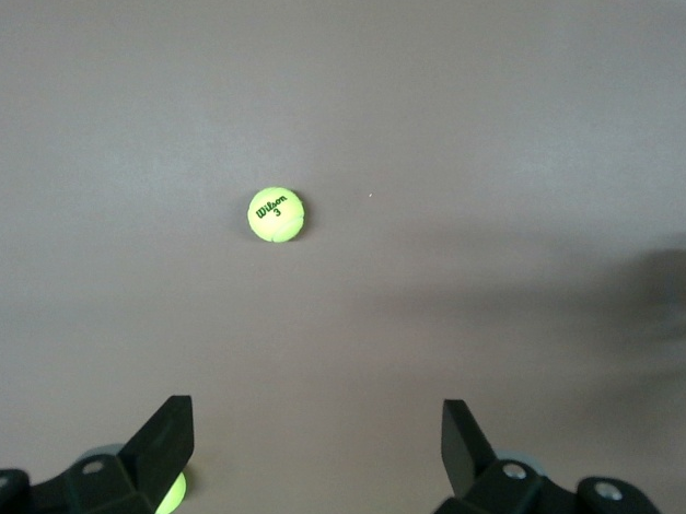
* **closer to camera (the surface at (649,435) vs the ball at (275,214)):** The ball at (275,214)
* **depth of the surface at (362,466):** 61.4 cm
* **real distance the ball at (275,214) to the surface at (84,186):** 27.0 cm
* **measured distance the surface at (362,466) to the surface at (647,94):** 63.5 cm
